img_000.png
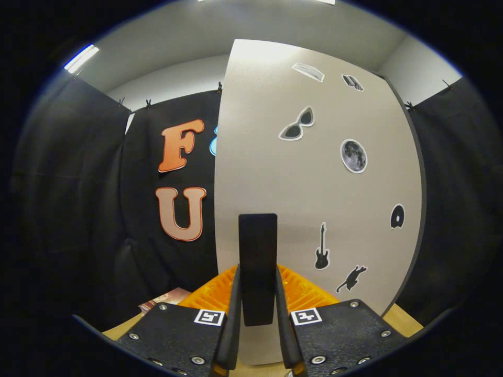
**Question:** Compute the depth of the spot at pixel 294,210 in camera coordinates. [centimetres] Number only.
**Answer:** 18.3

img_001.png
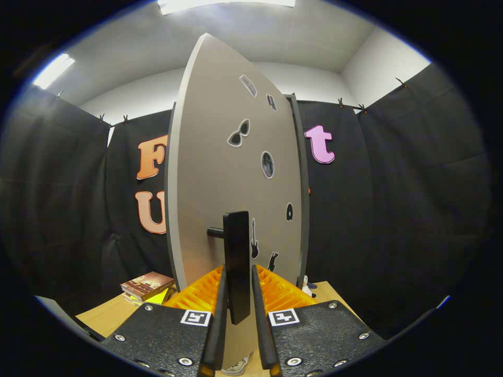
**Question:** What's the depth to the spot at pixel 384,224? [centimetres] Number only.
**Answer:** 81.8

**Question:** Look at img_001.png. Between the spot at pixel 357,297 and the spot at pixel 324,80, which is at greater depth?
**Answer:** spot at pixel 324,80

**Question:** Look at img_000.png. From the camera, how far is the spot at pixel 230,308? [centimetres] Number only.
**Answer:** 7.8

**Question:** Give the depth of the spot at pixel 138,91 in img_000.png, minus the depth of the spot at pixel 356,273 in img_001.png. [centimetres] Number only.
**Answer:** 16.3

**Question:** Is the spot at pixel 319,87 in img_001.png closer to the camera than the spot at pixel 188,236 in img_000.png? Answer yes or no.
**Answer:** No

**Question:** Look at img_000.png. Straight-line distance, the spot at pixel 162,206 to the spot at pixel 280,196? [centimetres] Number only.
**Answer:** 78.0

